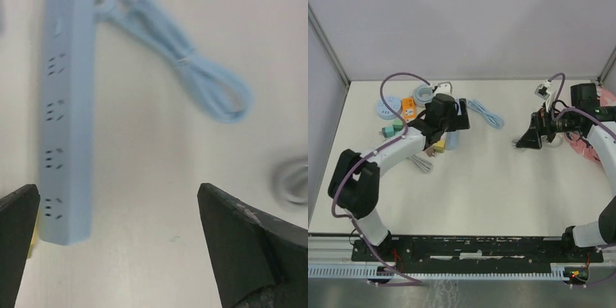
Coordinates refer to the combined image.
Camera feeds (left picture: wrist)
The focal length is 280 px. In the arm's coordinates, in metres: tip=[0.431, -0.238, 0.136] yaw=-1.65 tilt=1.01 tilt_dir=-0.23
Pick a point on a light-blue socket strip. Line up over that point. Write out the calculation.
Light-blue socket strip: pixel (65, 122)
Spot straight below the gripper: (93, 187)
Offset right in the image ≈ -0.025 m
Offset up in the image ≈ 0.054 m
Image right, in the arm's axes = (cos(yaw), sin(yaw)) = (cos(-1.65), sin(-1.65)) = (-0.079, -0.997)
Image up, in the arm's axes = (-sin(yaw), cos(yaw)) = (0.997, -0.079)
Move = offset right × image right + offset up × image up = -0.025 × (-0.079, -0.997) + 0.054 × (0.997, -0.079) = (0.056, 0.021) m
Goal = tip + move = (0.431, -0.238) + (0.056, 0.021) = (0.487, -0.217) m
Length of the move = √(0.056² + 0.021²) = 0.060 m
Lined up already (within 0.02 m)? 0.060 ≥ 0.02, so no
